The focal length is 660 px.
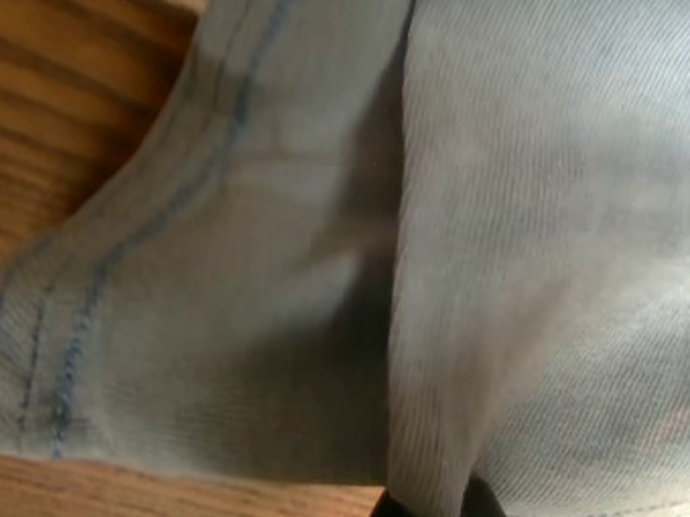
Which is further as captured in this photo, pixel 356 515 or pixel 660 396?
pixel 356 515

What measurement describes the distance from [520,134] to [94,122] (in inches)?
2.66

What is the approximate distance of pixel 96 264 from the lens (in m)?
0.117

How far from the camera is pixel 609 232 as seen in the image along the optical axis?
0.358ft

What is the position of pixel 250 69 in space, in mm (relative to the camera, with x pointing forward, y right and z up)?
(103, -14, 28)

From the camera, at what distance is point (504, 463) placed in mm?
126

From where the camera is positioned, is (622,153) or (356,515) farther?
(356,515)

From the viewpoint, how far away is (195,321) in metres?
0.120

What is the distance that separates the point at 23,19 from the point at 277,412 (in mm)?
75

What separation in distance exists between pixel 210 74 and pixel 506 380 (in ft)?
0.238

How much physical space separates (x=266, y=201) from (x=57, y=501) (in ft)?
0.273

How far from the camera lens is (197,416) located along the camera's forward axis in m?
0.126

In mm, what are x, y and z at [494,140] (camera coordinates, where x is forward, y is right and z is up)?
(104, 24, 19)

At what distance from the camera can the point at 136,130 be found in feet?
0.364

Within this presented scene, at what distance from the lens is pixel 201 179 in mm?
111

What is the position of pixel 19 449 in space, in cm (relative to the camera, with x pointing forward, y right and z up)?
(13.5, -6.1, -3.7)

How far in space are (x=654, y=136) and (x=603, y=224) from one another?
1.7 cm

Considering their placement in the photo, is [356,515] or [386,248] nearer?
[386,248]

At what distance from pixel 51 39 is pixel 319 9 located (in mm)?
41

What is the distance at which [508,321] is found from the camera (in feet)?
0.377

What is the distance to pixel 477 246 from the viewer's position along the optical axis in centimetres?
11.0
